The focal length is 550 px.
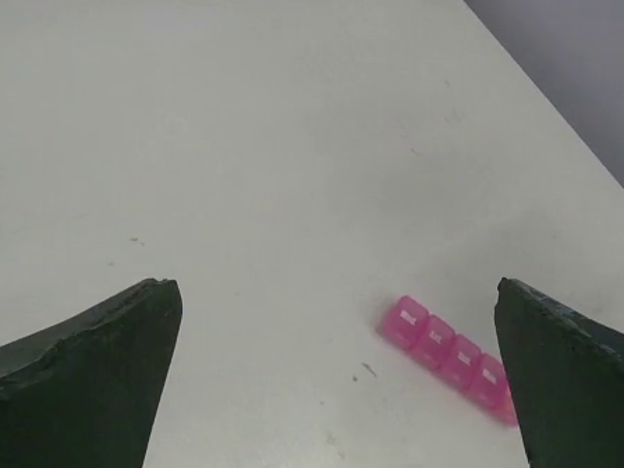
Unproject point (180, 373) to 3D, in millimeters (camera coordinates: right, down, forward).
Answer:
(-95, 101, 398)

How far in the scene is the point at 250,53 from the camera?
60.0 cm

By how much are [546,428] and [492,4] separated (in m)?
0.852

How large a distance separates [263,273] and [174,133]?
0.160 meters

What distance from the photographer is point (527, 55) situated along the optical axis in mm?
807

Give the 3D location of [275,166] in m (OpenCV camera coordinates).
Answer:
(-0.035, -0.065, 0.527)

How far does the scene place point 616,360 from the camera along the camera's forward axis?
86 mm

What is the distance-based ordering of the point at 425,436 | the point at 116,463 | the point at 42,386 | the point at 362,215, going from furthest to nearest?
the point at 362,215
the point at 425,436
the point at 116,463
the point at 42,386

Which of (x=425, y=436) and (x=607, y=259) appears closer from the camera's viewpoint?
(x=425, y=436)

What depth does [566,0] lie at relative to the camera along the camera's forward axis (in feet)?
2.422

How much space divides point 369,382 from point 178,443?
155 mm

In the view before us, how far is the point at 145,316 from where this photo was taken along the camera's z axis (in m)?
0.128

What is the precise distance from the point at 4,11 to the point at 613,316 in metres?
0.688

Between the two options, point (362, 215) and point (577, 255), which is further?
point (577, 255)

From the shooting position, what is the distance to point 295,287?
467 millimetres

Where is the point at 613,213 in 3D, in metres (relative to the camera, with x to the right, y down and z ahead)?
(0.381, -0.025, 0.672)

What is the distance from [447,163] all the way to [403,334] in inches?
9.56

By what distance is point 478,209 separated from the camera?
23.33 inches

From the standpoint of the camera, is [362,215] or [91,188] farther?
[362,215]

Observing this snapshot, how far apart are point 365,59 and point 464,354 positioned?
382 millimetres

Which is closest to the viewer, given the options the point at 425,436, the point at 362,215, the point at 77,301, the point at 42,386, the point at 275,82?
the point at 42,386

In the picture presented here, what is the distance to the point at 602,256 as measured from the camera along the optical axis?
621 mm

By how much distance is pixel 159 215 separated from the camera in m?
0.459
